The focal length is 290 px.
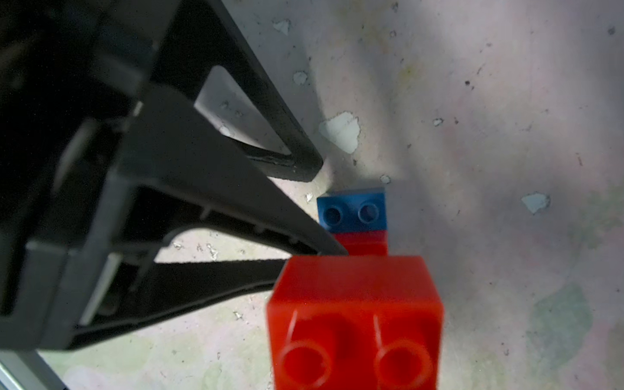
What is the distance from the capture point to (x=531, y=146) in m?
0.130

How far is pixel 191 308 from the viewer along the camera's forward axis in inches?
3.47

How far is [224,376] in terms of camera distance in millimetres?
187

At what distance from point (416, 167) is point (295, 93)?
0.233 feet

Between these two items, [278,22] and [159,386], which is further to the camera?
[159,386]

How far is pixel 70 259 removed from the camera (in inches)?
2.16

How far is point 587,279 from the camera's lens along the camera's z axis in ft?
0.426

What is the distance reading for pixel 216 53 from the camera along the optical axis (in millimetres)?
109

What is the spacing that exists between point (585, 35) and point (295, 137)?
0.137m

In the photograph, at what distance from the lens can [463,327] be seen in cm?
14.7

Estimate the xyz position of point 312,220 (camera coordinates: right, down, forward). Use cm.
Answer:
(0.1, 0.7, 8.7)

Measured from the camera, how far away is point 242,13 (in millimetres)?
155

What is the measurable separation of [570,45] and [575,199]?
0.067 meters

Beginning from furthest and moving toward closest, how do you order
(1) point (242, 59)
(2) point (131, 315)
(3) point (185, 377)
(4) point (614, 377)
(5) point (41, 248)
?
1. (3) point (185, 377)
2. (4) point (614, 377)
3. (1) point (242, 59)
4. (2) point (131, 315)
5. (5) point (41, 248)

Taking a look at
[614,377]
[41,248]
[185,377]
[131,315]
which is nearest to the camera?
[41,248]

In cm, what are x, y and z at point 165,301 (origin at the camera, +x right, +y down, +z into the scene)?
(-3.9, 2.7, 8.3)

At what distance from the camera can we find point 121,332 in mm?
80

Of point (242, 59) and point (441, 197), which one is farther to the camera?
point (441, 197)

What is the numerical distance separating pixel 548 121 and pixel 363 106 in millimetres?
88

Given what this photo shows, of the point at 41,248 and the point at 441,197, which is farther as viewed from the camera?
the point at 441,197

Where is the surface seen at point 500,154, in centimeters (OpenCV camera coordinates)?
(9.3, -1.9, 13.3)

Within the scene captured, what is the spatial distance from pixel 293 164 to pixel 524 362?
0.157 meters

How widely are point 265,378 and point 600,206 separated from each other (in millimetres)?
204
